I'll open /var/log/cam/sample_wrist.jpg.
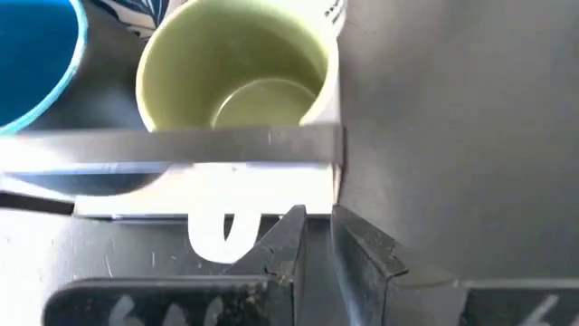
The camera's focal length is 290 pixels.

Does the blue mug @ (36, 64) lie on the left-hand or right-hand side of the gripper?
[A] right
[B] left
B
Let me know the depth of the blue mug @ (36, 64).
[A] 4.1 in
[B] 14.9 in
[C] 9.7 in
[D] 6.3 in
D
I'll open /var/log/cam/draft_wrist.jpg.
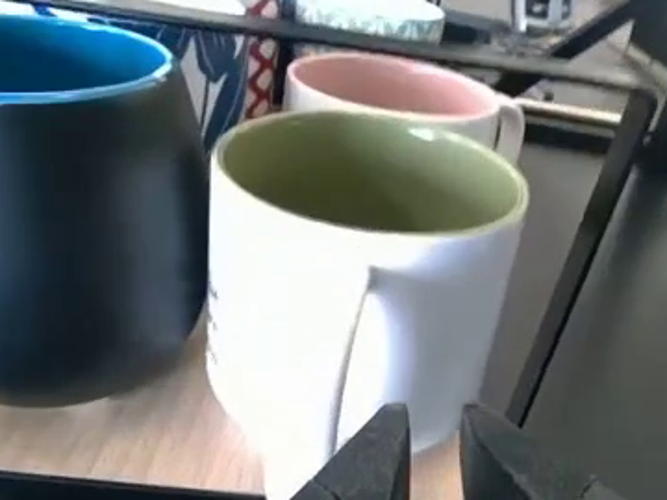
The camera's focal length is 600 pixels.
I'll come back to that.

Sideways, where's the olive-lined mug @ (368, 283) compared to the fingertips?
0.5 in left
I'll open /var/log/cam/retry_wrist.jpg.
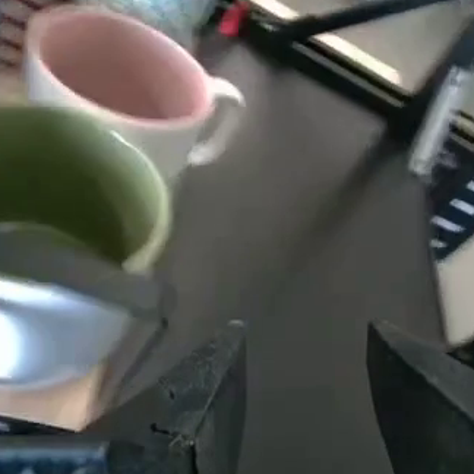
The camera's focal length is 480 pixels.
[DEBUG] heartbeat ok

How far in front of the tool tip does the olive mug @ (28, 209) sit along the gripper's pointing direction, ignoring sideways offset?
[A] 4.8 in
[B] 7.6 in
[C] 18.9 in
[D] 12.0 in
A
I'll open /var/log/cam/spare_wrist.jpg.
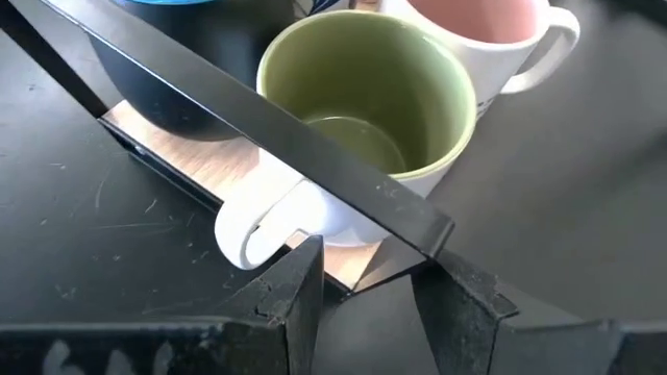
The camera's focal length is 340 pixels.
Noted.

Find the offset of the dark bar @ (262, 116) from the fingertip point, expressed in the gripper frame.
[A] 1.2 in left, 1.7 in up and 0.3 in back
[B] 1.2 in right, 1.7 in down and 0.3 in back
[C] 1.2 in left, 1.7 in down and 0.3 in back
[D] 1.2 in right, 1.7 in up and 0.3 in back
A
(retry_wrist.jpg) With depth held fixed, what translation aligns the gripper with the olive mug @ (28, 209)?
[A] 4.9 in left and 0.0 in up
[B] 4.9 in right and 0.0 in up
A
